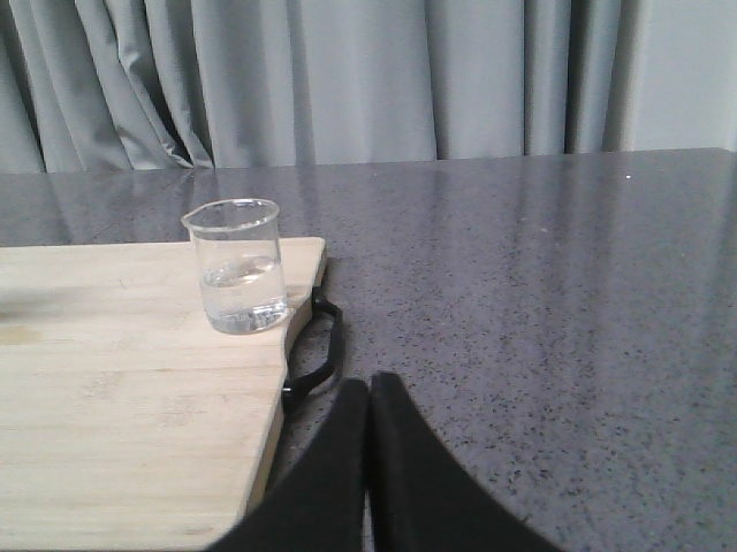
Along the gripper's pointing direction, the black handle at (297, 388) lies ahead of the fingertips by 0.124 m.
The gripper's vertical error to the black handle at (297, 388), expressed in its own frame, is 0.073 m down.
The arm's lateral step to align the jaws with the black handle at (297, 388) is 0.033 m to the left.
